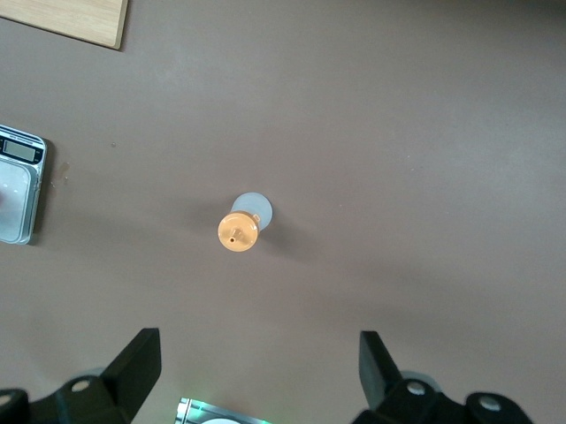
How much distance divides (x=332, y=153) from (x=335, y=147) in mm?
11

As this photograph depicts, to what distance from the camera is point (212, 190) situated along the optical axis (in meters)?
0.61

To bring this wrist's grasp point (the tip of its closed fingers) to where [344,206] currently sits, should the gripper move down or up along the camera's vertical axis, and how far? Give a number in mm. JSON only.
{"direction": "up", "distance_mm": 72}

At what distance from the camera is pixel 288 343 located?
652 millimetres

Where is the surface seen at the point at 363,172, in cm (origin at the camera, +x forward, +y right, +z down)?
(58.6, 13.4, -7.0)

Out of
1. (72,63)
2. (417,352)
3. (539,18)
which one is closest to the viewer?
(539,18)

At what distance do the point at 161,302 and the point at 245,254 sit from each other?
0.629 feet

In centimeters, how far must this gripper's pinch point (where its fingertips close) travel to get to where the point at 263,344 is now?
52.8

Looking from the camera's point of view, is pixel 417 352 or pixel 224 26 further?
pixel 417 352

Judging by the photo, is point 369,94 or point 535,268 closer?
point 369,94

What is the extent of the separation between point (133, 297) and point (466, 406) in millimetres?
661

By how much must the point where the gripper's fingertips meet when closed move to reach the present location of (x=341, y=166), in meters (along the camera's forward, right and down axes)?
(0.422, 0.107, -0.140)

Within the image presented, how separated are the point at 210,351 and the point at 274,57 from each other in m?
0.55

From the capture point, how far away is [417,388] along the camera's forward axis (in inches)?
4.06

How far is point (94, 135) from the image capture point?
60.0 centimetres

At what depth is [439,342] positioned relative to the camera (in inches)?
24.97

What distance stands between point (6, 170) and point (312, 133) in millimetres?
530

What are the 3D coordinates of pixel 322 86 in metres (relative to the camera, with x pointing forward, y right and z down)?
(0.563, 0.061, -0.211)

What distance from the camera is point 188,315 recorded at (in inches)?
25.73

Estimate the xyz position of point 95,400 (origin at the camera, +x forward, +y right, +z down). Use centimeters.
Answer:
(10.0, -5.6, 5.6)

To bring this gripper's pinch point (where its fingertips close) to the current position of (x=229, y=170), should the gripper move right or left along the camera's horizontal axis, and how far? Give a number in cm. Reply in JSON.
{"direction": "left", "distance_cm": 8.7}

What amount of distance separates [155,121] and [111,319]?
1.283 feet

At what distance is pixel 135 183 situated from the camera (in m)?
0.61

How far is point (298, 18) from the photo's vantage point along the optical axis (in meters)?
0.55

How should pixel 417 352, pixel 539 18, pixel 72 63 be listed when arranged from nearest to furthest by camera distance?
pixel 539 18, pixel 72 63, pixel 417 352

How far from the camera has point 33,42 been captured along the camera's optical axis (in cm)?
57.6

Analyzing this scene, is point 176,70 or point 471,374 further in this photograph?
point 471,374
